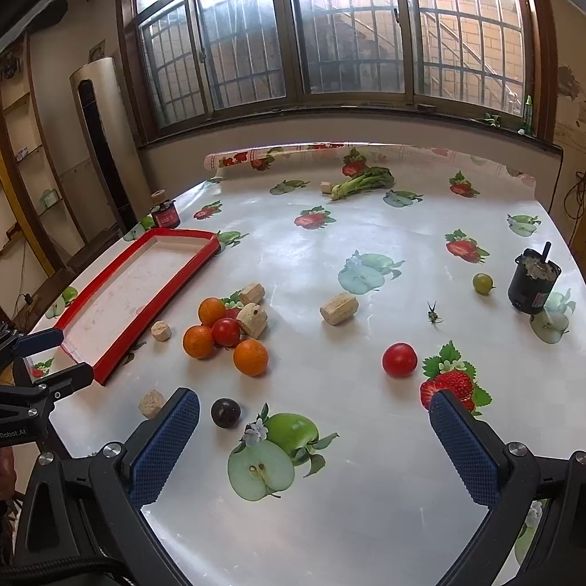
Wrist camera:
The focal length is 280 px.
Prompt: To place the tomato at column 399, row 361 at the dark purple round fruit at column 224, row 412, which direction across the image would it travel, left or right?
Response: Left.

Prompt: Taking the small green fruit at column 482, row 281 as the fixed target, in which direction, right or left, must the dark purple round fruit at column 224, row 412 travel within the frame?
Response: Right.

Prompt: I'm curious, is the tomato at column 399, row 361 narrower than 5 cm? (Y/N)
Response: Y.

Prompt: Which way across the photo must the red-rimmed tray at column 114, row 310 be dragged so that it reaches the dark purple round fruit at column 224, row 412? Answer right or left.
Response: Right.

